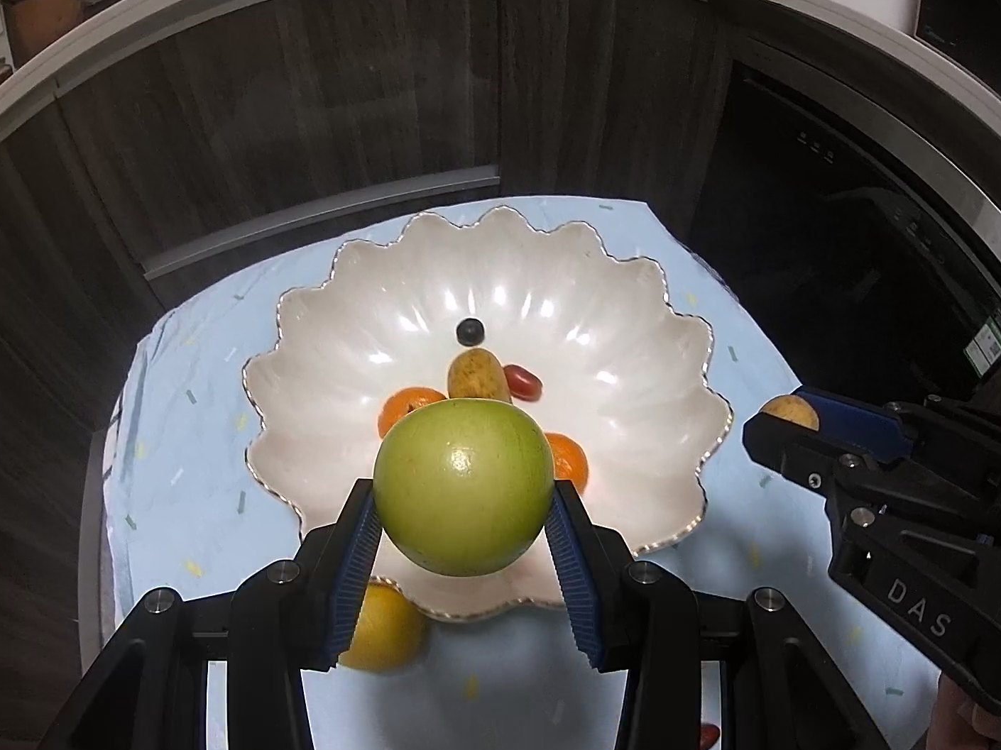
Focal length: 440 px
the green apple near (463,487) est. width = 44mm
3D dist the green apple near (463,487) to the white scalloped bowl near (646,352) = 230mm
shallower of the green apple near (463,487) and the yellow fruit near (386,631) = the green apple
